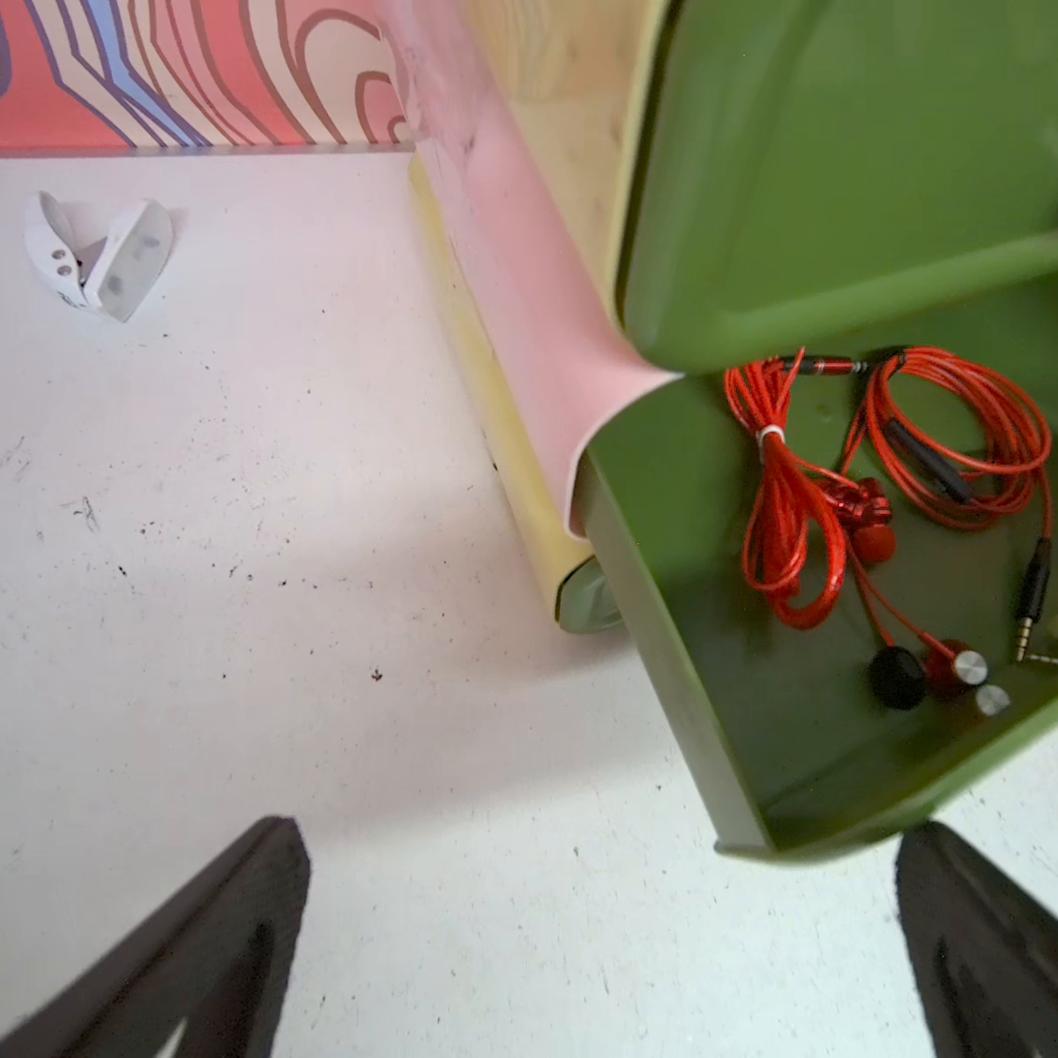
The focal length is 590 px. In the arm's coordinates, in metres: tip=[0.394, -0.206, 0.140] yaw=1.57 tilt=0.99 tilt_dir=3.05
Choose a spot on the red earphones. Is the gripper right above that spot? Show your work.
Red earphones: pixel (781, 549)
Spot straight below the gripper: (563, 868)
Offset right in the picture ≈ 0.051 m
Offset up in the picture ≈ 0.071 m
Picture right, in the arm's axes = (cos(yaw), sin(yaw)) = (cos(1.57), sin(1.57)) = (0.001, 1.000)
Picture up, in the arm's axes = (-sin(yaw), cos(yaw)) = (-1.000, 0.001)
Move = offset right * picture right + offset up * picture up = 0.051 * (0.001, 1.000) + 0.071 * (-1.000, 0.001) = (-0.071, 0.051) m
New position = tip + move = (0.394, -0.206) + (-0.071, 0.051) = (0.323, -0.155) m
Length of the move = sqrt((-0.071)^2 + 0.051^2) = 0.087 m
Lined up (within 0.02 m)? 0.087 >= 0.02, so no
